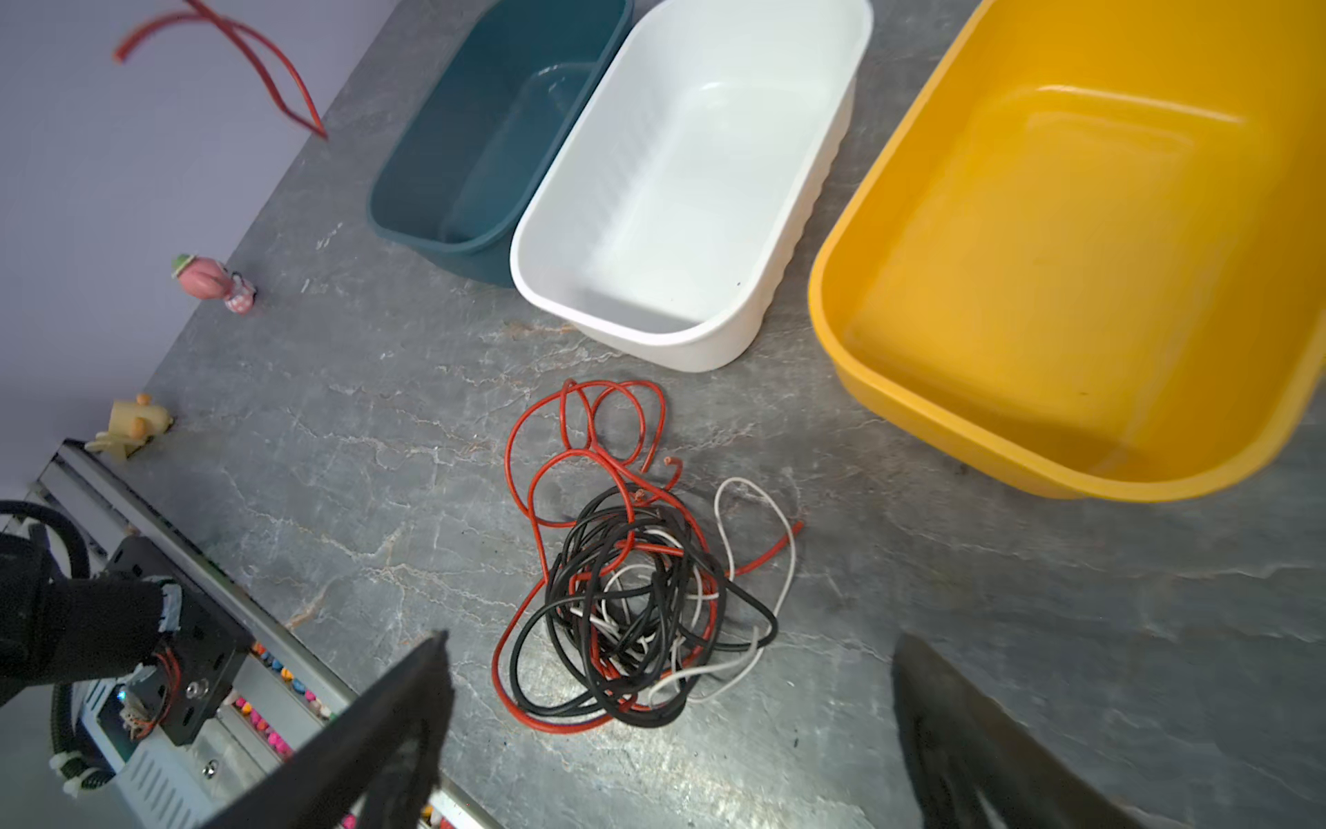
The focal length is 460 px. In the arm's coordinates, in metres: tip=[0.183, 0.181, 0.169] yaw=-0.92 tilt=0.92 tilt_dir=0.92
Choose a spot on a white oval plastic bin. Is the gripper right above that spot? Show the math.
White oval plastic bin: at (660, 229)
Where the gripper would land: (767, 633)
Gap right in the image ≈ -0.054 m
Gap up in the image ≈ 0.249 m
Image right, in the arm's axes = (cos(yaw), sin(yaw)) = (cos(-0.92), sin(-0.92)) = (0.606, -0.796)
Image up, in the arm's axes = (-sin(yaw), cos(yaw)) = (0.796, 0.606)
Move = gap right × image right + gap up × image up = -0.054 × (0.606, -0.796) + 0.249 × (0.796, 0.606) = (0.165, 0.194) m
Target = tip + move = (0.183, 0.181) + (0.165, 0.194) = (0.348, 0.375) m
Length of the move = √(0.165² + 0.194²) = 0.255 m
Lined up (within 0.02 m)? 0.255 ≥ 0.02, so no
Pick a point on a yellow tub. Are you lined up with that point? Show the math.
Yellow tub: at (1070, 274)
Where the gripper would land: (767, 633)
Gap right in the image ≈ 0.169 m
Gap up in the image ≈ 0.158 m
Image right, in the arm's axes = (cos(yaw), sin(yaw)) = (cos(-0.92), sin(-0.92)) = (0.606, -0.796)
Image up, in the arm's axes = (-sin(yaw), cos(yaw)) = (0.796, 0.606)
Move = gap right × image right + gap up × image up = 0.169 × (0.606, -0.796) + 0.158 × (0.796, 0.606) = (0.228, -0.039) m
Target = tip + move = (0.183, 0.181) + (0.228, -0.039) = (0.411, 0.142) m
Length of the move = √(0.228² + (-0.039)²) = 0.231 m
Lined up (within 0.02 m)? 0.231 ≥ 0.02, so no
